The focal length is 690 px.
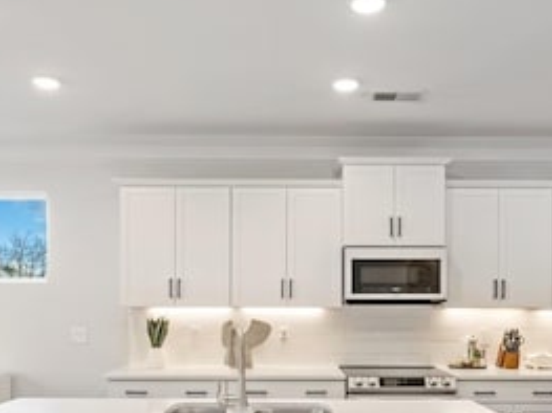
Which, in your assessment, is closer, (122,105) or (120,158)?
(122,105)

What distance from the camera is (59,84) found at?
4.29 metres

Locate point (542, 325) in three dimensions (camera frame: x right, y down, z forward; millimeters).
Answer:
(2121, 954, 5333)

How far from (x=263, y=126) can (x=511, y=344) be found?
250cm

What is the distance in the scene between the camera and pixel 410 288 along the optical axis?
16.3 ft

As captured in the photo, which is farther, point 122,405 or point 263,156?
point 263,156

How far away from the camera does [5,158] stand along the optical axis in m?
5.59

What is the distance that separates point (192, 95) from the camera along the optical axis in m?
4.46

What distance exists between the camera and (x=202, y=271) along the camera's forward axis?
16.7 ft

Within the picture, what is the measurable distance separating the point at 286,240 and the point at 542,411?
2200 mm

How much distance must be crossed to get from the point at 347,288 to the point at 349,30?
2137 millimetres

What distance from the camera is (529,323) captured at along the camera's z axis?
17.5 feet

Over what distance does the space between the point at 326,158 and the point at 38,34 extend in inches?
100

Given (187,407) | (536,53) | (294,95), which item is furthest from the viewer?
(294,95)

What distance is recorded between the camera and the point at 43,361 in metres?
5.41

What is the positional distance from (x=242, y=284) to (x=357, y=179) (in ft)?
3.76

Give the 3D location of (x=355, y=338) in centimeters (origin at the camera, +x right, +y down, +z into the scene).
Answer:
(63, 105, 534)

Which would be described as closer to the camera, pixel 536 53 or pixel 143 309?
pixel 536 53

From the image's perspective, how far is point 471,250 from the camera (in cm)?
513

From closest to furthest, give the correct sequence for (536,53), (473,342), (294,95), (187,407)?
1. (187,407)
2. (536,53)
3. (294,95)
4. (473,342)

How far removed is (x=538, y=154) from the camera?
5512mm

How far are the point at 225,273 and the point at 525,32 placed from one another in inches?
105

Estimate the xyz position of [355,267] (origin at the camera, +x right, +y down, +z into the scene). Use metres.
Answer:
(0.59, 0.45, 5.00)
